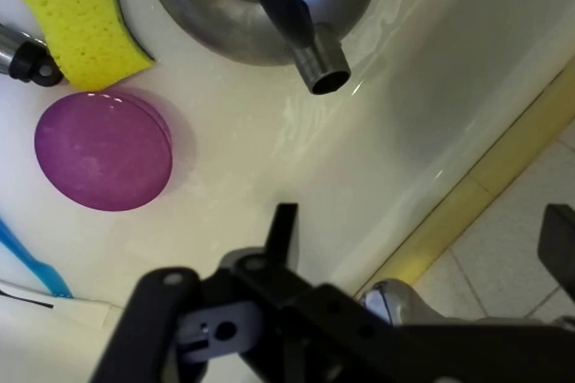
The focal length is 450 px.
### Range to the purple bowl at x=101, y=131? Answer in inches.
16.0 inches

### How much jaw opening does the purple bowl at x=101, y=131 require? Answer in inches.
4.7 inches

